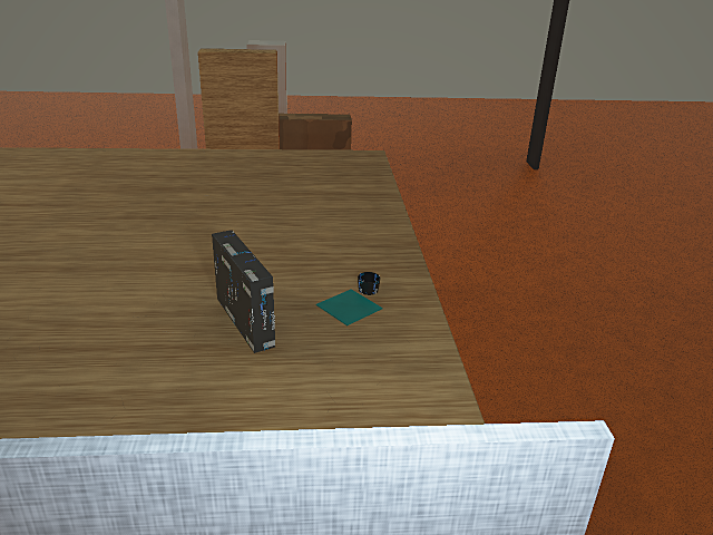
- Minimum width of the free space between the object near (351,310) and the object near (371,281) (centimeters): 0.6 centimeters
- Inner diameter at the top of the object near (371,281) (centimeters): 3.7 centimeters
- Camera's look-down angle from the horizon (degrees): 29°
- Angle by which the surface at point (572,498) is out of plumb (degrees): 0°
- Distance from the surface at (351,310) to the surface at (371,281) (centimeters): 9.4 centimeters
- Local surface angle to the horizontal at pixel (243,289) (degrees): 90°
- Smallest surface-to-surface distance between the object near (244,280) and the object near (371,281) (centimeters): 19.1 centimeters
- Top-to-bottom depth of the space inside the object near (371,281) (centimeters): 2.2 centimeters
